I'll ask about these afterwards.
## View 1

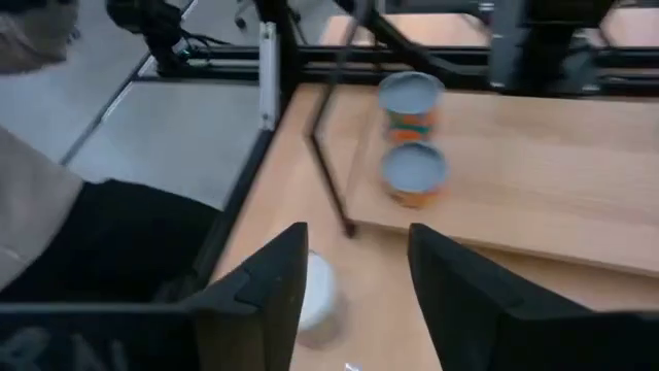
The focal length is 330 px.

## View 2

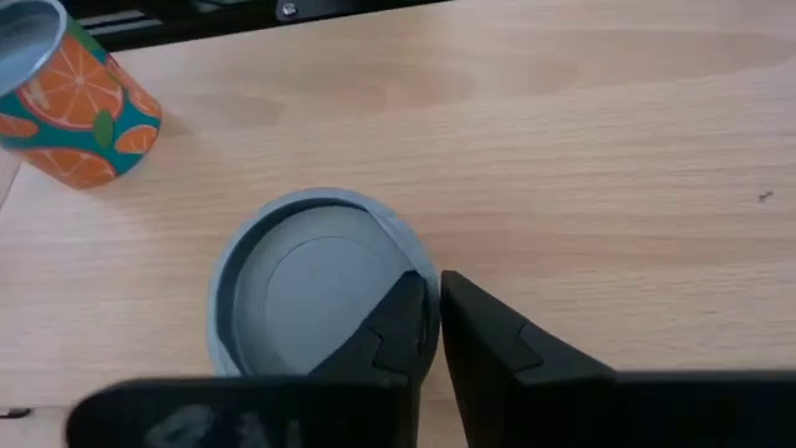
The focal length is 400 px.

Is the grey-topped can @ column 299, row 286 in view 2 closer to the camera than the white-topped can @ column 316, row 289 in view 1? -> Yes.
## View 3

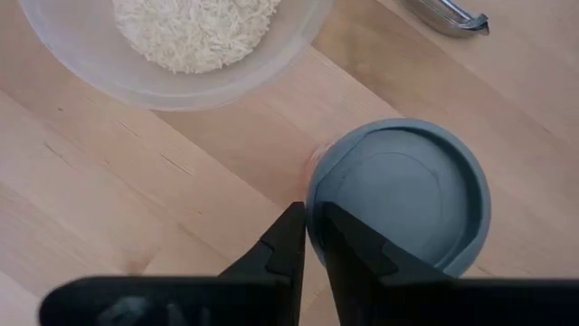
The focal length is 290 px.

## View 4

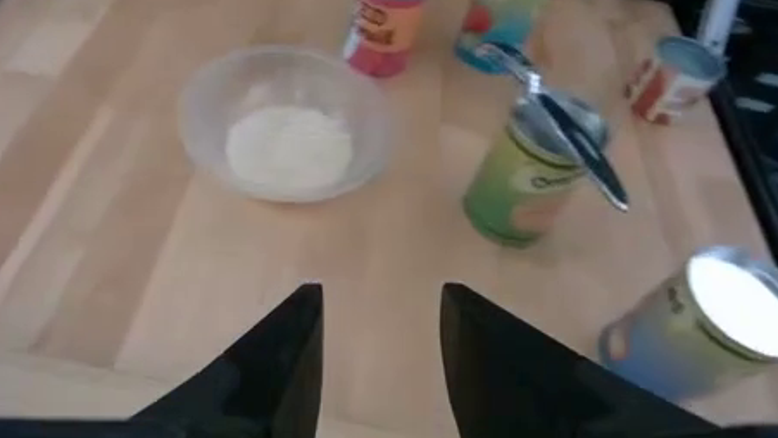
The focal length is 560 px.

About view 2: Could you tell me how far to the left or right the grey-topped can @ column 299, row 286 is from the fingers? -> 1.5 inches left.
